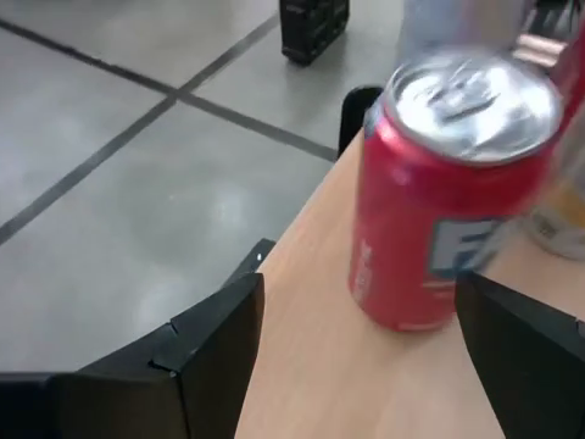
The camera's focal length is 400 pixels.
> I'm trying to tell which is farther from the camera, the spot at pixel (256,29) or the spot at pixel (335,88).
The spot at pixel (256,29) is deeper.
> How far back from the lens is the spot at pixel (206,82)? Give it in feet.
Close to 7 feet.
> How far away from the viewer does the spot at pixel (156,218) sit? Give it in feet.
About 5 feet from the camera.
> Would you say the spot at pixel (545,223) sits under 1.4 feet away from the camera? (yes/no)
Yes
> I want the one farther from the camera, the spot at pixel (408,27) or the spot at pixel (180,223).
The spot at pixel (180,223), by depth.
> How far apart are the spot at pixel (156,218) and the spot at pixel (335,88) in real space, point to point? Give it in feet.
Somewhere around 4 feet.
